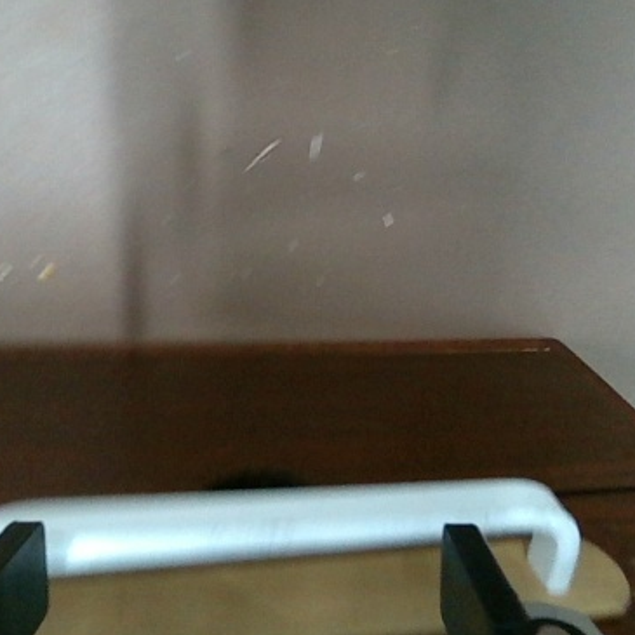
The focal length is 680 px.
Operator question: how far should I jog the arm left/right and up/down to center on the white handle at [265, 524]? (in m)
right: 0.005m; up: 0.005m
